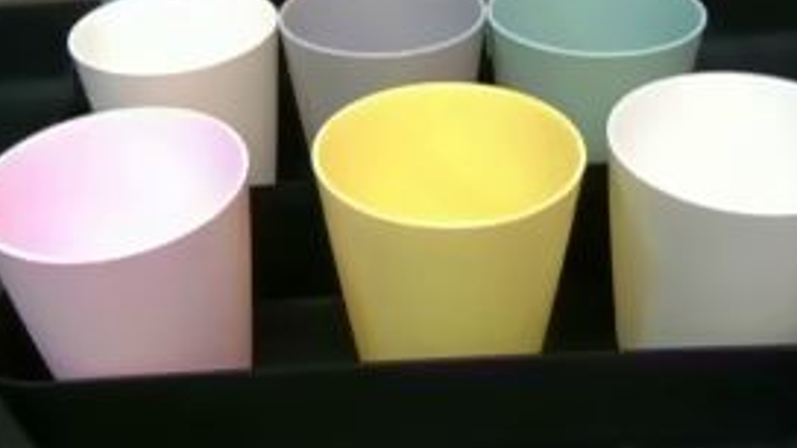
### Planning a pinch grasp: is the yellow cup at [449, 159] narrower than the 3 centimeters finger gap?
no

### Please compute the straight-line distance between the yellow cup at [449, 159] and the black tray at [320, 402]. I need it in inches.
3.4 inches

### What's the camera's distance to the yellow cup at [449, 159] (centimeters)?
30.0 centimeters

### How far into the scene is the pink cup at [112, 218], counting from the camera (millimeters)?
296 millimeters

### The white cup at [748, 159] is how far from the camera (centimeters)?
29.3 centimeters

